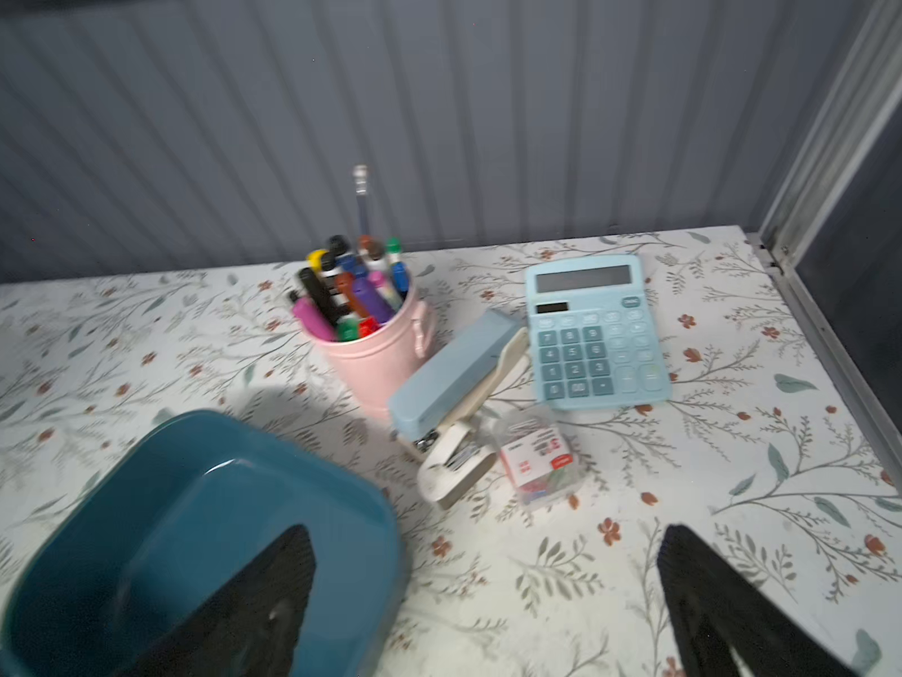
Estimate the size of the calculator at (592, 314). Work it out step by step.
Physical size ≈ 14.5 cm
Opposite edges: (584, 257), (606, 407)
Size in the image = √((606 − 584)² + (407 − 257)²) = 152 px
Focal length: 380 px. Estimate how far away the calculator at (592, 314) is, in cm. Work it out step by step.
Depth = focal length × physical size ÷ size in the image = 380 × 14.5 ÷ 152 = 36.2 cm
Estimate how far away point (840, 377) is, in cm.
36.3
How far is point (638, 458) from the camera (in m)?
0.31
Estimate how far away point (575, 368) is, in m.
0.35
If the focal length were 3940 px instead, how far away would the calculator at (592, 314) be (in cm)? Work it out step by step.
Depth = focal length × physical size ÷ size in the image = 3940 × 14.5 ÷ 152 = 375.9 cm
